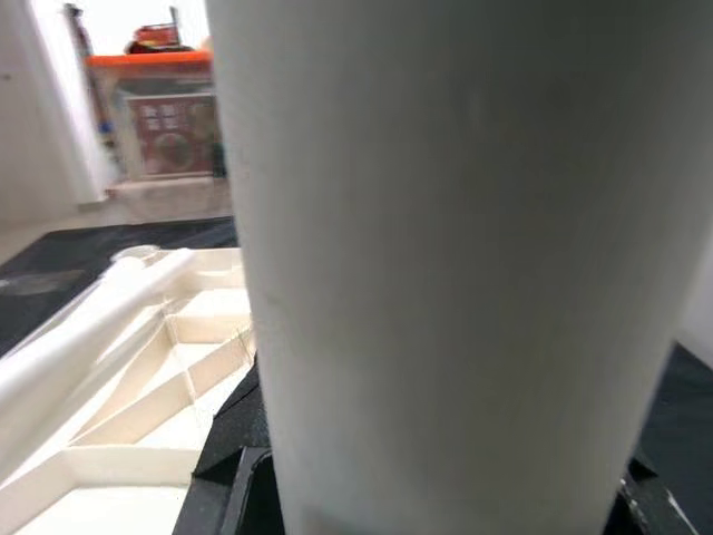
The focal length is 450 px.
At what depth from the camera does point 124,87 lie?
38.10 inches

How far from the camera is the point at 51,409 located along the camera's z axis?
35.1 cm

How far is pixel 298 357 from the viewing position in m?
0.057

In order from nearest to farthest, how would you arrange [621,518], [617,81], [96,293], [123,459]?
[617,81] → [621,518] → [123,459] → [96,293]

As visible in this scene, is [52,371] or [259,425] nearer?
[259,425]

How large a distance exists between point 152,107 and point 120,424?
0.844 metres

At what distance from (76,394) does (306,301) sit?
1.308 feet

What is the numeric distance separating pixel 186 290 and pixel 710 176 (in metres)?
0.512

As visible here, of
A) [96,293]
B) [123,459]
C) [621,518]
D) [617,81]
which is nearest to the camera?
[617,81]

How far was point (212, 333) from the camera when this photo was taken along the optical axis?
1.406 feet

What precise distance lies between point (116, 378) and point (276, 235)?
39.8 centimetres

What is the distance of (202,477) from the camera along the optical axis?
2.54 inches

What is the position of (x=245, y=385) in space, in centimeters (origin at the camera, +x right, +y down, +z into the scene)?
(-2.0, 2.3, 8.2)

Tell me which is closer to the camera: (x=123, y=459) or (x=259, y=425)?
(x=259, y=425)

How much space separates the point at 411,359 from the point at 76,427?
0.377 metres

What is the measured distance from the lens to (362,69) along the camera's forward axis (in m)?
0.042

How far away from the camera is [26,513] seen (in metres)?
0.283

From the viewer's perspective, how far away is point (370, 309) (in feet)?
0.163

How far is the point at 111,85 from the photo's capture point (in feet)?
3.166

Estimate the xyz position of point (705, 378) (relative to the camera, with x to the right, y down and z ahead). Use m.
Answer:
(0.283, 0.095, 0.364)

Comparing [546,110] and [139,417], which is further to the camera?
[139,417]

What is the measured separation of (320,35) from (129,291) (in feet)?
1.532

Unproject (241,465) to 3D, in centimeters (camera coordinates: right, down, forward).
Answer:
(-1.6, 2.9, 6.4)
